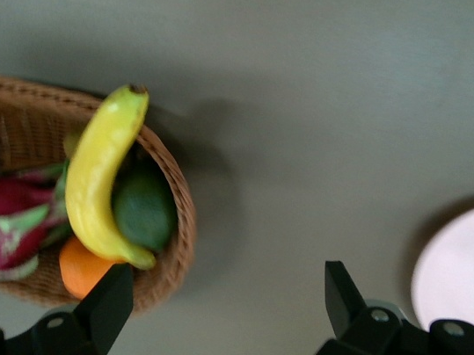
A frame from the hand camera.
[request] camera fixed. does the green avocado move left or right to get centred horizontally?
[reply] right
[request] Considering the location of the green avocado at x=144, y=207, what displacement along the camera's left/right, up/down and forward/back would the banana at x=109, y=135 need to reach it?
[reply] right: 1.7 centimeters; down: 6.8 centimeters; forward: 4.0 centimeters
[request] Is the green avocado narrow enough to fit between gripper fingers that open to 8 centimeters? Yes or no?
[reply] yes
